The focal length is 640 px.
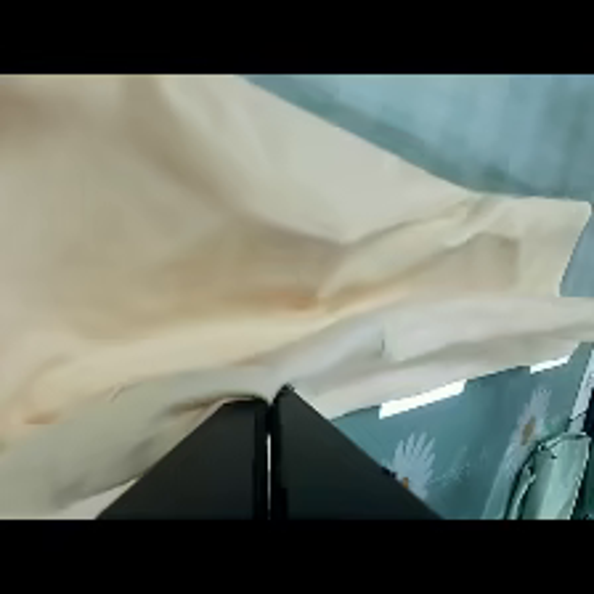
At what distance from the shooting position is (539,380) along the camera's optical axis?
726 millimetres

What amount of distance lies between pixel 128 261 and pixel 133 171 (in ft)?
0.122

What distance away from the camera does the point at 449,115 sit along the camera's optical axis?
16.45 inches

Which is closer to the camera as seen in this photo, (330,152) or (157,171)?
(157,171)

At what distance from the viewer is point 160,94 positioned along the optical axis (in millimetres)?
243

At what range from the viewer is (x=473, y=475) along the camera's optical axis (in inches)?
25.96

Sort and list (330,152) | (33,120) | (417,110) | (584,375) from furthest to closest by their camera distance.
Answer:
(584,375) > (417,110) > (330,152) > (33,120)

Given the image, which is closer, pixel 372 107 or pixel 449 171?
pixel 372 107

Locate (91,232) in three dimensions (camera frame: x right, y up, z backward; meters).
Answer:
(-0.072, 0.029, -0.248)

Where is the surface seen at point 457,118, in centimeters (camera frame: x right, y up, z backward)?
(12.1, 12.7, -42.6)

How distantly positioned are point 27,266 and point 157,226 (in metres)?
0.056

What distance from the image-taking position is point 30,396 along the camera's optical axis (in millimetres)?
244

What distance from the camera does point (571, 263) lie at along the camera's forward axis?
26.60 inches

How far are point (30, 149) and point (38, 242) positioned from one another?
1.32 inches

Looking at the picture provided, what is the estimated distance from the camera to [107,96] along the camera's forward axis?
0.765 ft

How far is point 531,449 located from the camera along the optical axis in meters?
0.787

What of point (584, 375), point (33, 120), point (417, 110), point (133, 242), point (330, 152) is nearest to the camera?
point (33, 120)

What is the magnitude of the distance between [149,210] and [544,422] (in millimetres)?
679

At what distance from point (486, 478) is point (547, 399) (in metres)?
0.146

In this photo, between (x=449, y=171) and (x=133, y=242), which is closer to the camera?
(x=133, y=242)

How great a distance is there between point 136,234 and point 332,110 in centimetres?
13.2

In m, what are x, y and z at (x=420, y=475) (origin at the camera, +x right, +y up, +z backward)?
(0.125, -0.148, -0.556)

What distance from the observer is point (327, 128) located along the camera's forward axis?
321 mm
